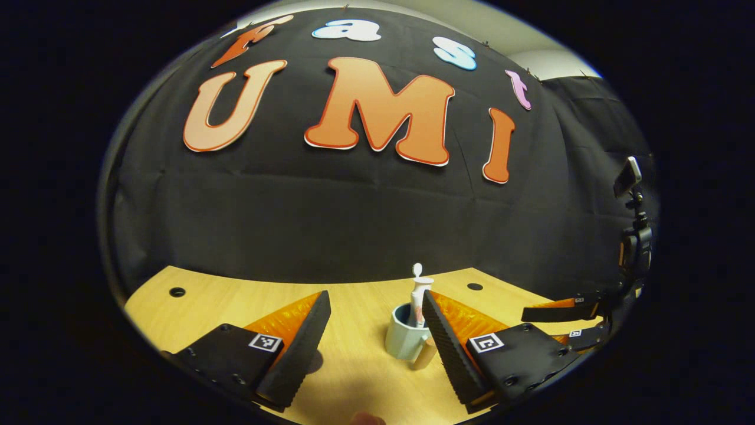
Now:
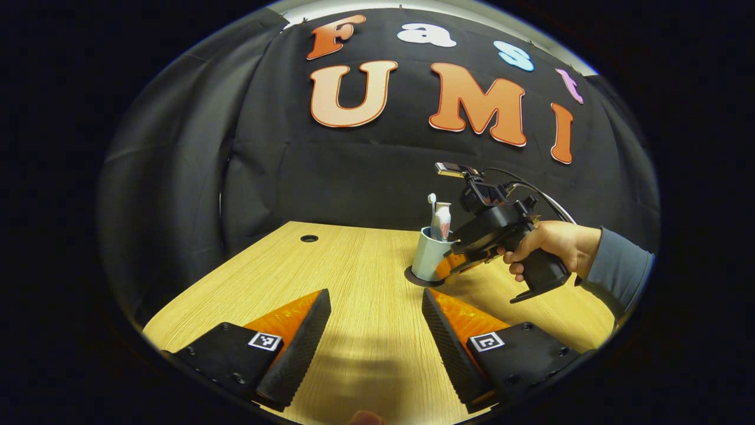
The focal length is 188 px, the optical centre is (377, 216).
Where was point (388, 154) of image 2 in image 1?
[249, 187]
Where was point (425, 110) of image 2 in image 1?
[304, 120]
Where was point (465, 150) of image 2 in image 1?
[357, 177]
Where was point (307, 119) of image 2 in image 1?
[180, 142]
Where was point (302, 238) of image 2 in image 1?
[170, 291]
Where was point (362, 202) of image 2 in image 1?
[227, 249]
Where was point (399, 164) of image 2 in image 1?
[263, 200]
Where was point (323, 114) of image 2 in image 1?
[191, 134]
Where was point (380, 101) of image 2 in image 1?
[248, 114]
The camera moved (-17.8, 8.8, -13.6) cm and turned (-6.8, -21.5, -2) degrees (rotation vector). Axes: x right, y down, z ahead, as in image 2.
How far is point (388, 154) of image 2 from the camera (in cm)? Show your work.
Same point in image 1: (249, 187)
Lens distortion: too large to triangulate
Estimated depth ≈ 57.2 cm
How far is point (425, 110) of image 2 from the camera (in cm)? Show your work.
Same point in image 1: (304, 120)
Lens distortion: too large to triangulate
Estimated depth ≈ 50.5 cm
